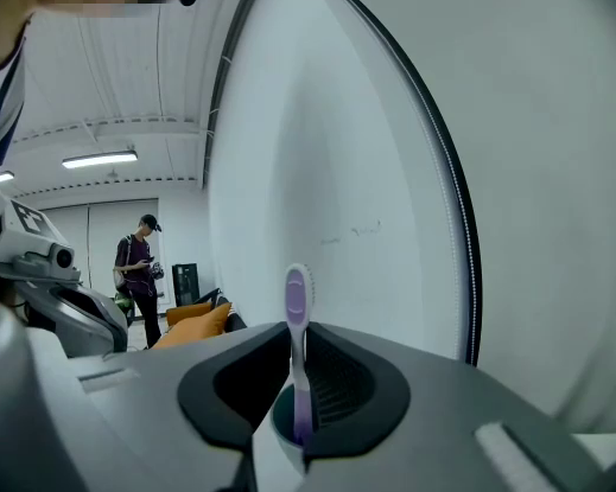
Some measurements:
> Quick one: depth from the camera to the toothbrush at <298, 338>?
Close to 102 mm.
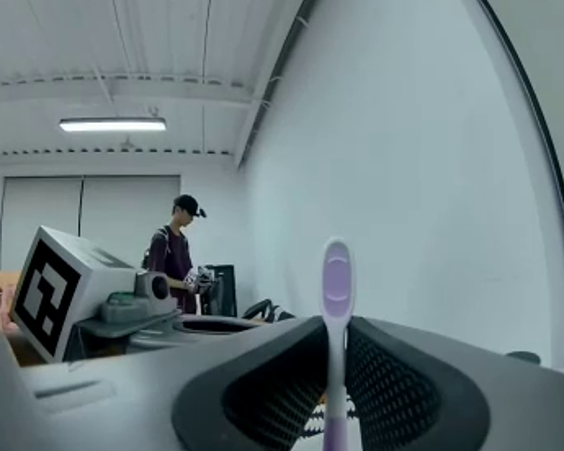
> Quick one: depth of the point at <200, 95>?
Close to 2404 mm.
